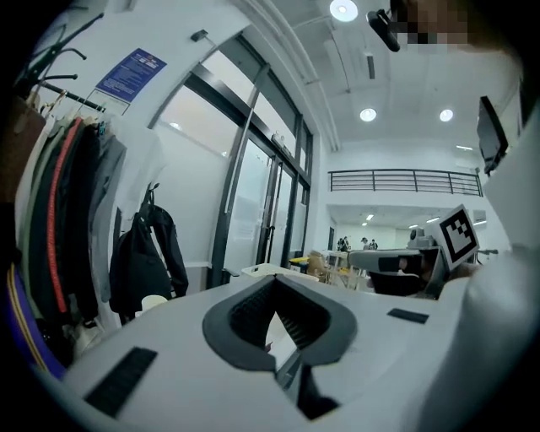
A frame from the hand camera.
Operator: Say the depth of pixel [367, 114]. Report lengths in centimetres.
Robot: 275.2 cm
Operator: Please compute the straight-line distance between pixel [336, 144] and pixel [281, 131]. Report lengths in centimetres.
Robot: 310.7 cm
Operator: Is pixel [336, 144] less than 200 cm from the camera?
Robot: no
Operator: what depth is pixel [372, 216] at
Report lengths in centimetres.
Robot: 441.6 cm
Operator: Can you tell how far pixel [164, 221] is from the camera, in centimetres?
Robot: 53.9 cm
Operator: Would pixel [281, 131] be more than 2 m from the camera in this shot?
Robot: yes
